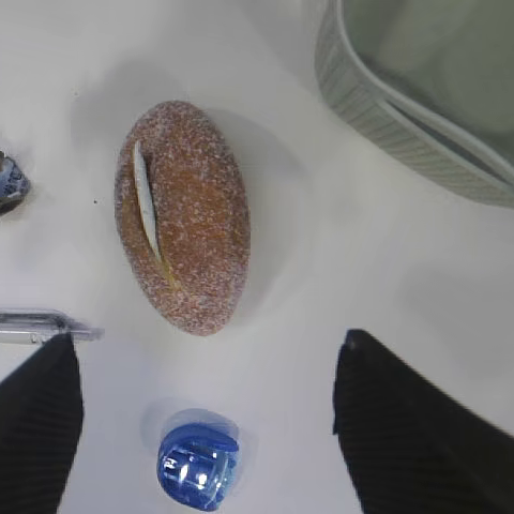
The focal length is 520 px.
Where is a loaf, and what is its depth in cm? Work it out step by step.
Pixel: (194, 284)
Endpoints: (162, 102), (203, 336)
Size in the image = sqrt((203 - 162)^2 + (336 - 102)^2) = 238 px
True size: about 11.9 cm
Depth = focal length * true size / size in the image = 520 * 11.9 / 238 = 26.0 cm
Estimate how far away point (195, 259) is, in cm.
23.7
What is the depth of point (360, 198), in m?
0.292
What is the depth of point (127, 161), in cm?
24.7
